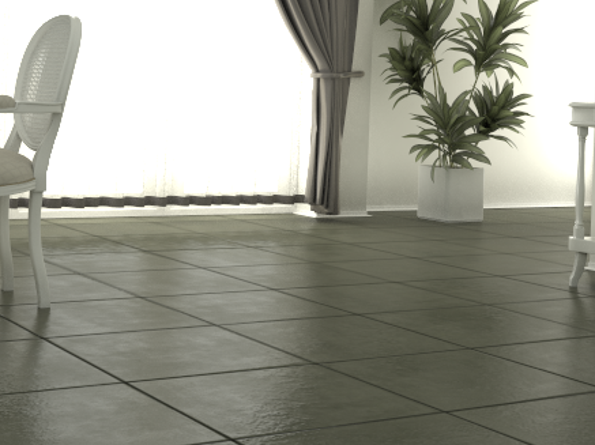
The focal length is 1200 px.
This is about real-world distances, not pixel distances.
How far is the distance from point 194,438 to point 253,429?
0.16 metres

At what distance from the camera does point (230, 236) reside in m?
6.69

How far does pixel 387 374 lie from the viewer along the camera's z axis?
3490mm

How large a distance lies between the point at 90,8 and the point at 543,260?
290 centimetres

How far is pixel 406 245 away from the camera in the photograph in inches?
259

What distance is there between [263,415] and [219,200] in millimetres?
4517

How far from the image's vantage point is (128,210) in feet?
24.5

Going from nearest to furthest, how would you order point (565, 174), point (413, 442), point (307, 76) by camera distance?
point (413, 442), point (307, 76), point (565, 174)

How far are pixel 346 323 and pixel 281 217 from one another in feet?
11.9

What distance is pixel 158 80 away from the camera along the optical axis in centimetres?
720

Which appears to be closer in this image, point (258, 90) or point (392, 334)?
point (392, 334)

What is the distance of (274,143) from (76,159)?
133cm

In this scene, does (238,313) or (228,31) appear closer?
(238,313)

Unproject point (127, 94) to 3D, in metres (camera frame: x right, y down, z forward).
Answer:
(-1.00, -0.75, 7.00)

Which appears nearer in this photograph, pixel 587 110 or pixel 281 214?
pixel 587 110

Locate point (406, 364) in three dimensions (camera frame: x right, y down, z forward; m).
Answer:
(0.32, 0.42, 3.64)

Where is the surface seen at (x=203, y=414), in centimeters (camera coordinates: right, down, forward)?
(-23, 46, 298)

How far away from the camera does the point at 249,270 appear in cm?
543

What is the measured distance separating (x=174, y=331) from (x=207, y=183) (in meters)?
3.43

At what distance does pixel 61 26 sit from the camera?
442cm

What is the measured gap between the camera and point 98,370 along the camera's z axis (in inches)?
133

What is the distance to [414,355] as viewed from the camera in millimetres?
3762

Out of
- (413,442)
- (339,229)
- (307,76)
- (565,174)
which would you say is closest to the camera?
(413,442)
